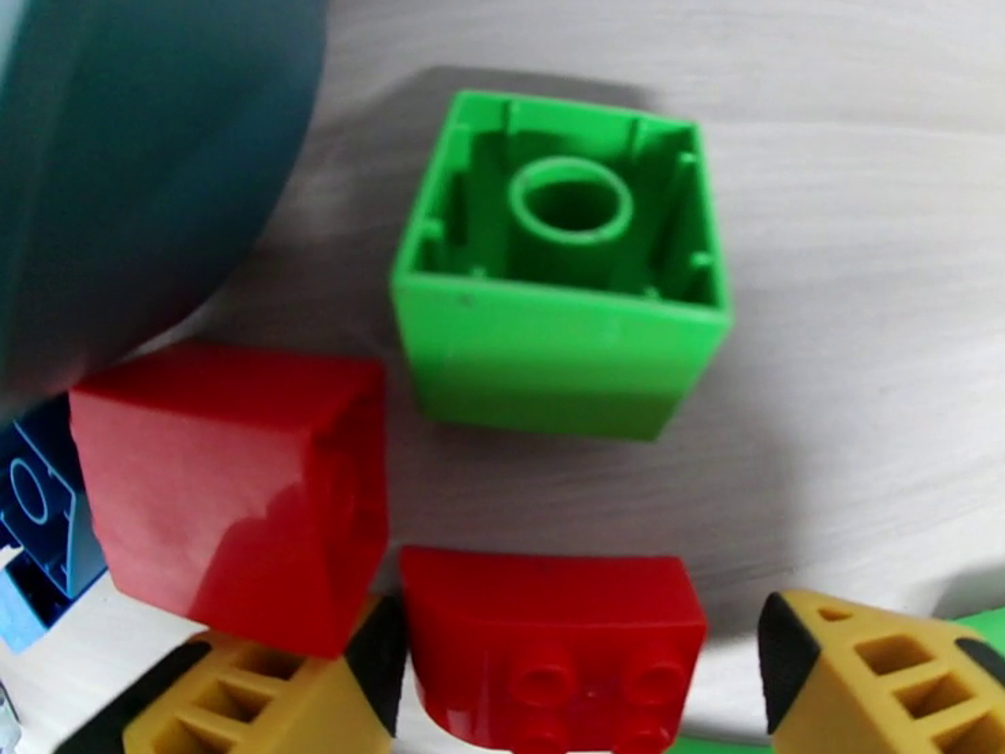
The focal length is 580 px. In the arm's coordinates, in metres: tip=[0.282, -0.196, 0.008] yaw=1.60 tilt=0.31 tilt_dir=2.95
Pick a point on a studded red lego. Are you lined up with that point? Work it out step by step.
Studded red lego: pixel (553, 648)
Where the gripper would land: (573, 638)
Error right in the picture ≈ -0.005 m
Error up in the picture ≈ 0.013 m
Picture right, in the arm's axes = (cos(yaw), sin(yaw)) = (cos(1.60), sin(1.60)) = (-0.029, 1.000)
Picture up, in the arm's axes = (-sin(yaw), cos(yaw)) = (-1.000, -0.029)
Move = error right × picture right + error up × picture up = -0.005 × (-0.029, 1.000) + 0.013 × (-1.000, -0.029) = (-0.013, -0.005) m
New position = tip + move = (0.282, -0.196) + (-0.013, -0.005) = (0.269, -0.201) m
Distance to move = √((-0.013)² + (-0.005)²) = 0.014 m
Lined up (within 0.02 m)? 0.014 < 0.02, so yes
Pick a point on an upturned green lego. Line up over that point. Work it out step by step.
Upturned green lego: pixel (567, 306)
Where the gripper would land: (573, 638)
Error right in the picture ≈ -0.003 m
Error up in the picture ≈ 0.059 m
Picture right, in the arm's axes = (cos(yaw), sin(yaw)) = (cos(1.60), sin(1.60)) = (-0.029, 1.000)
Picture up, in the arm's axes = (-sin(yaw), cos(yaw)) = (-1.000, -0.029)
Move = error right × picture right + error up × picture up = -0.003 × (-0.029, 1.000) + 0.059 × (-1.000, -0.029) = (-0.059, -0.005) m
New position = tip + move = (0.282, -0.196) + (-0.059, -0.005) = (0.223, -0.201) m
Distance to move = √((-0.059)² + (-0.005)²) = 0.059 m
Lined up before moving (within 0.02 m)? 0.059 ≥ 0.02, so no
